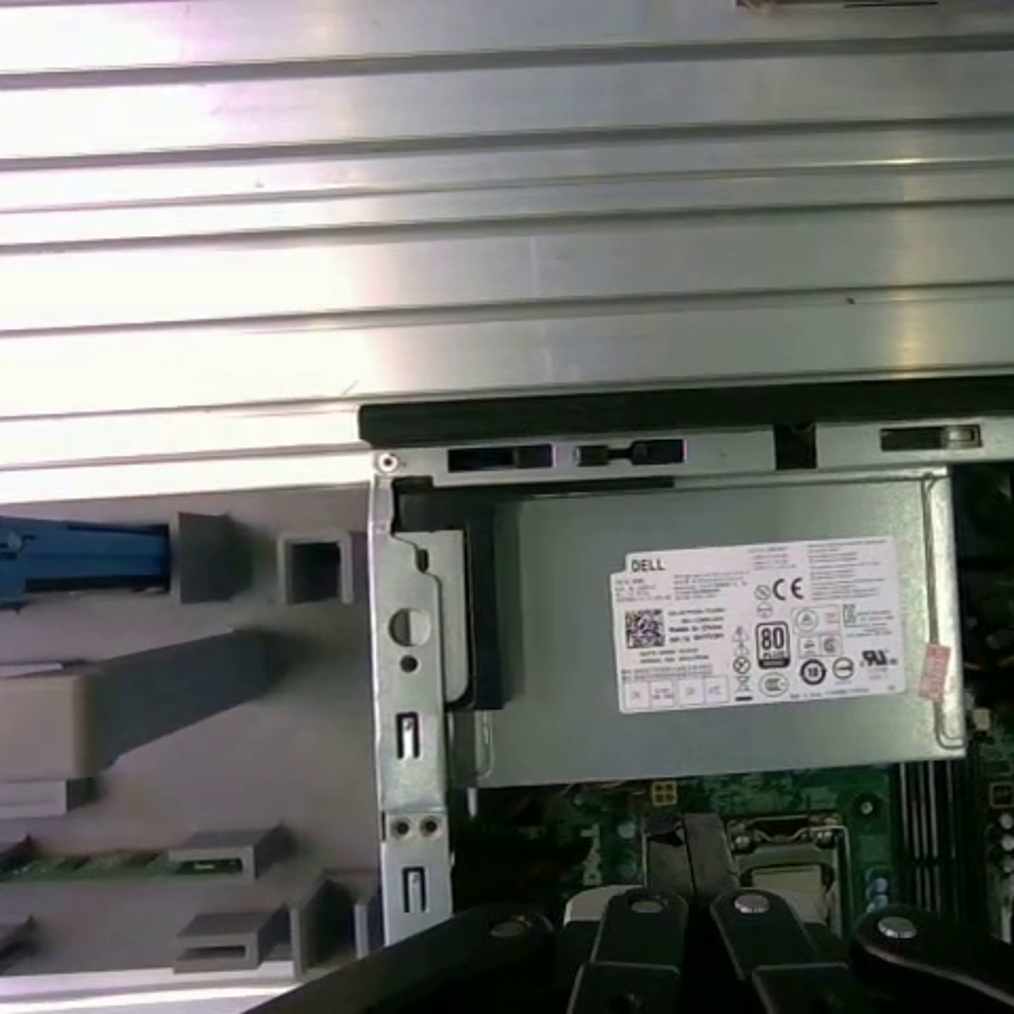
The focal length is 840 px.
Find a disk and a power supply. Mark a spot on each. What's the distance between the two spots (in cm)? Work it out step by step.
Disk: at (64, 558), depth ≈ 27.4 cm
Power supply: at (719, 632), depth ≈ 22.3 cm
Difference in the image plane ≈ 21.2 cm
Depth difference = 27.4 - 22.3 = 5.1 cm
Straight-line distance = √(difference in the image plane² + depth difference²) = √(21.2² + 5.1²) = 21.8 cm
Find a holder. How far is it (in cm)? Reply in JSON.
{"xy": [39, 727], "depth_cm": 23.1}
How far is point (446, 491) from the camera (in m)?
0.21
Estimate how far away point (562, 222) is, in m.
0.39
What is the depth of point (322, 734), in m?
0.37
